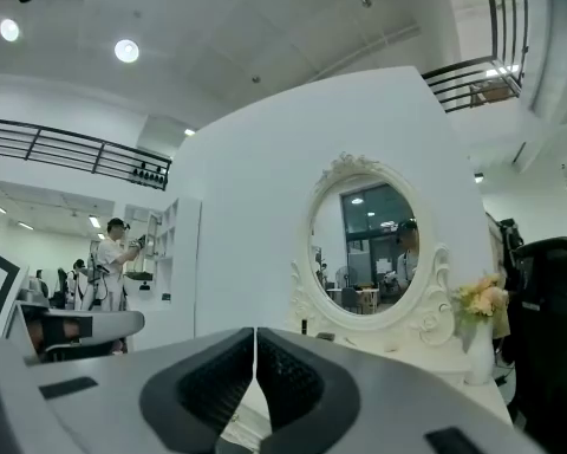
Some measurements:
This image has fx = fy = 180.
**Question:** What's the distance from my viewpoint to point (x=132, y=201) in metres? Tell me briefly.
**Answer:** I'd estimate 2.59 m.

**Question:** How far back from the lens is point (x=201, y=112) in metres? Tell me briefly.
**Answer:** Maybe 4.15 m.

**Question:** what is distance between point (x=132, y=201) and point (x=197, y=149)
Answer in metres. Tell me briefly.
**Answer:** Best guess: 1.71 m.

